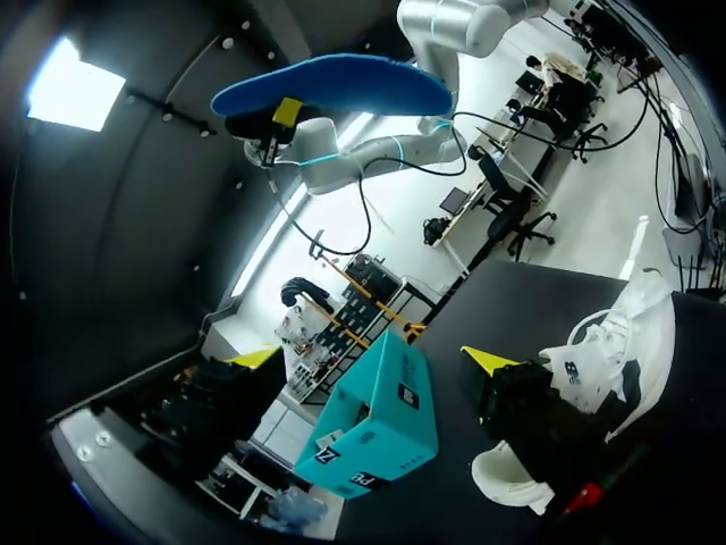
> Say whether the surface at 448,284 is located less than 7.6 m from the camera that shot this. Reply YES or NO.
YES
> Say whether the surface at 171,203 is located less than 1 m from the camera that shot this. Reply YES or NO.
NO
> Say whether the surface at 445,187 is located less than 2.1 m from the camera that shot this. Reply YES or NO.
NO
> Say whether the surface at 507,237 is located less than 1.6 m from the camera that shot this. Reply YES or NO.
NO
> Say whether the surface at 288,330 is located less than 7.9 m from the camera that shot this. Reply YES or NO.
YES
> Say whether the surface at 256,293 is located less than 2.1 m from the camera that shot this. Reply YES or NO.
NO
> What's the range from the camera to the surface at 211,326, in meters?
3.14 m
